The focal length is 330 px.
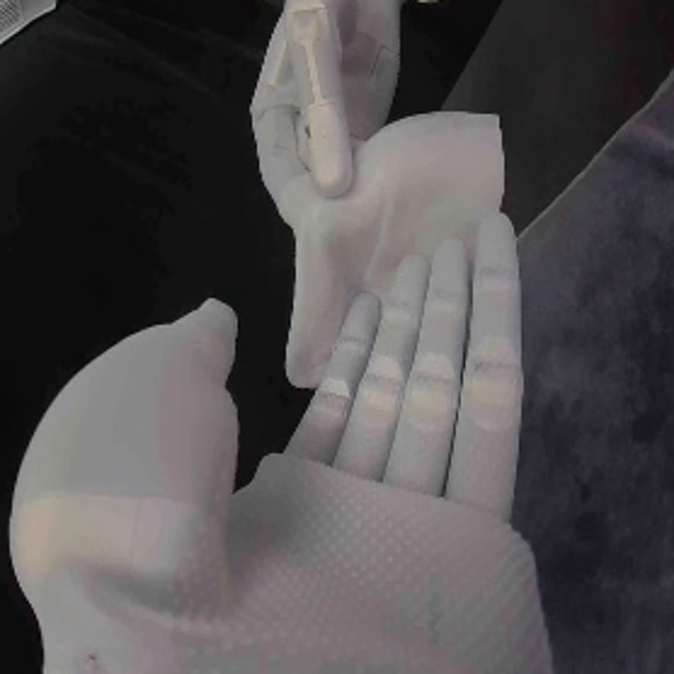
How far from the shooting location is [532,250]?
10.22 inches

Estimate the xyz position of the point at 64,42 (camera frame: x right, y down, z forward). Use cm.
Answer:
(-92.3, -86.0, 69.8)

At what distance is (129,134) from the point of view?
74.1 centimetres

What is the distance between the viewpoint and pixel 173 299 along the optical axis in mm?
701

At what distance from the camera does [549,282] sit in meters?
0.234

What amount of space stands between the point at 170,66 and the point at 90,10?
47.2 centimetres

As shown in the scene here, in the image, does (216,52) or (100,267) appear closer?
(100,267)

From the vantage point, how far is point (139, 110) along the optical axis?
0.772 m

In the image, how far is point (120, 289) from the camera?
64.4 cm

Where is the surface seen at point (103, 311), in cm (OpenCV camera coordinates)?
(-52.2, -4.1, 61.2)

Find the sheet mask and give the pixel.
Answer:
[408,197]

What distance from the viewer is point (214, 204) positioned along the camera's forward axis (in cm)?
81.3

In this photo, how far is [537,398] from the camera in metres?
0.214

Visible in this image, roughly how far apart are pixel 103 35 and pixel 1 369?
1.020 metres

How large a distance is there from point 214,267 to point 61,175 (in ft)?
1.602

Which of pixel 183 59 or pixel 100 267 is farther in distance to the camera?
pixel 183 59

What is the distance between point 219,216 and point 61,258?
42.2cm

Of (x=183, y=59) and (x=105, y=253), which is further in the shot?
(x=183, y=59)
